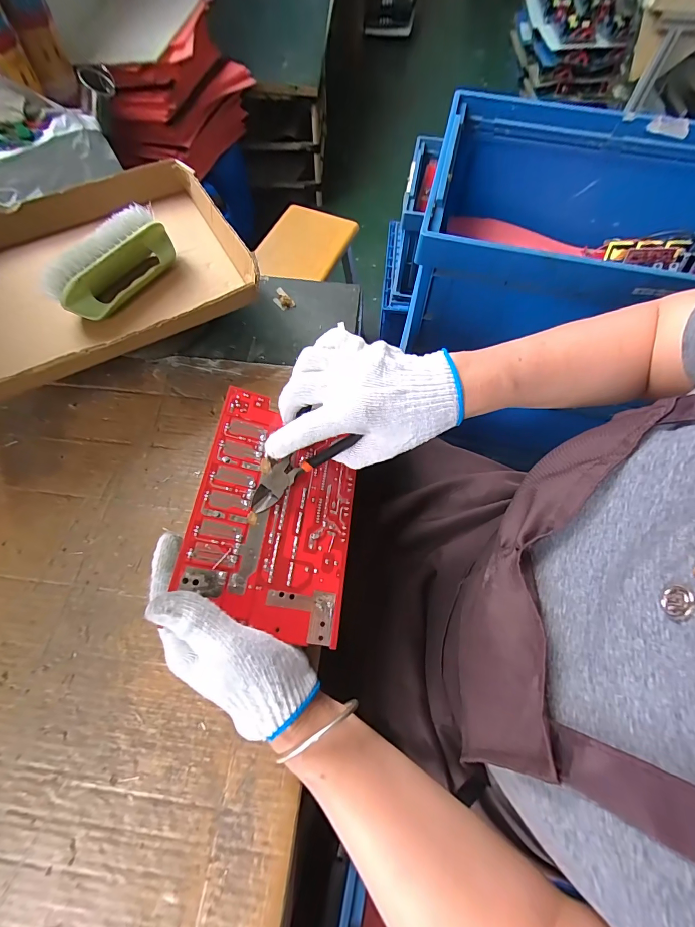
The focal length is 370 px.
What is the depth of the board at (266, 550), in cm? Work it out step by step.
Edges: (268, 397), (207, 599)
True size ≈ 17.5 cm
Size in pixels = √((268 − 207)² + (599 − 397)²) = 211 px
Depth = focal length × true size / size in pixels = 370 × 17.5 / 211 = 30.7 cm
